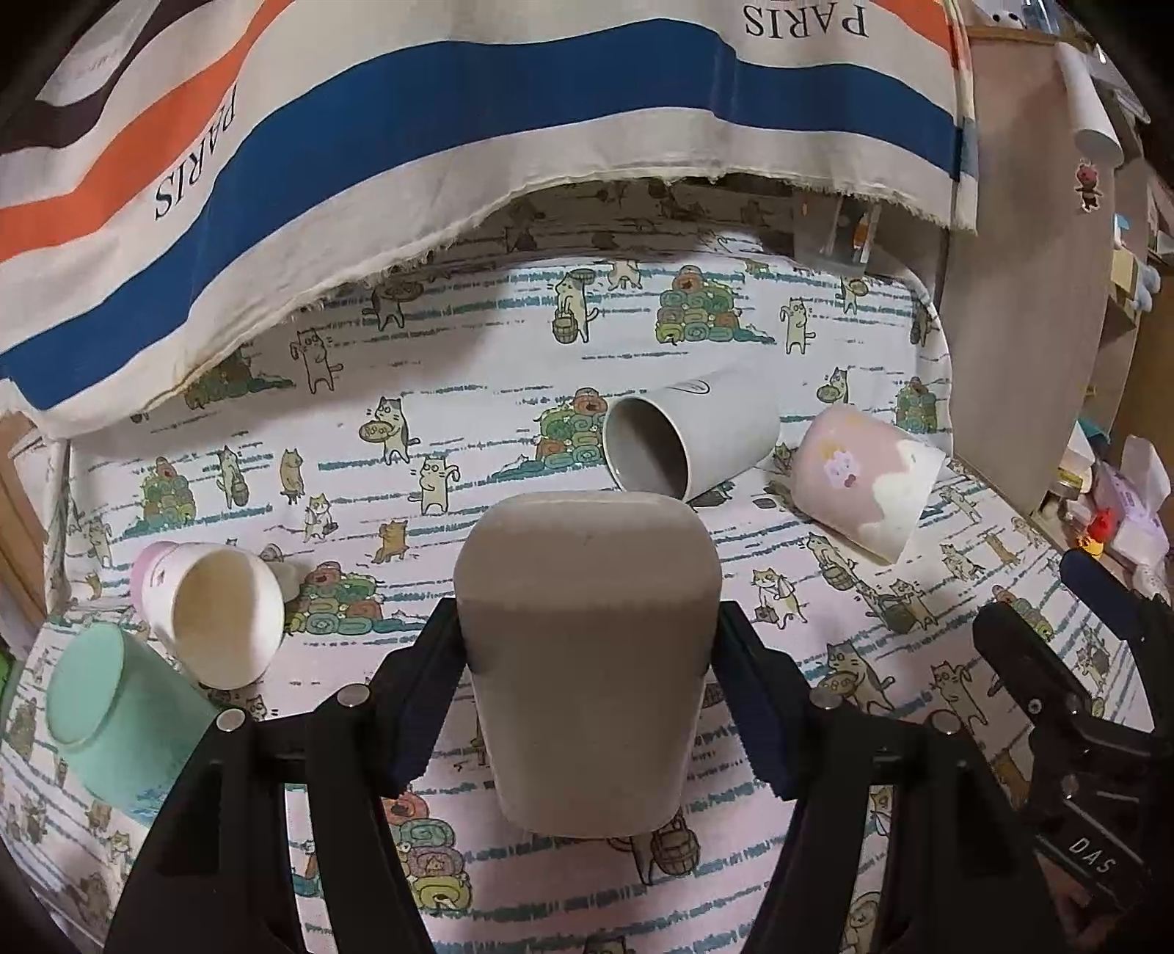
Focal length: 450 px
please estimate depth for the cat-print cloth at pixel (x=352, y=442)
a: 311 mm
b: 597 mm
a

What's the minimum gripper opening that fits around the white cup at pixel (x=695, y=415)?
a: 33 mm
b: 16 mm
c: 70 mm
c

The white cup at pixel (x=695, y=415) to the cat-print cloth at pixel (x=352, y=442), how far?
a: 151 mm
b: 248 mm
b

